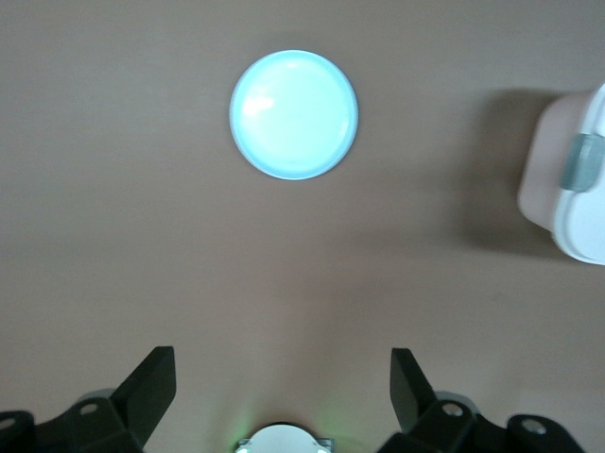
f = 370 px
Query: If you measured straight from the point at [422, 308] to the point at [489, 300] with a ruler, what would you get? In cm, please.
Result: 11.7 centimeters
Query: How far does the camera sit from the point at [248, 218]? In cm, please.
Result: 60.0 centimeters
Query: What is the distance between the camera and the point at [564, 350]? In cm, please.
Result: 65.9 centimeters
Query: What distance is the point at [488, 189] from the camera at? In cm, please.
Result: 58.4 centimeters
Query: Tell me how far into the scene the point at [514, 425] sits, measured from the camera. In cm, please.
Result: 9.6 centimeters
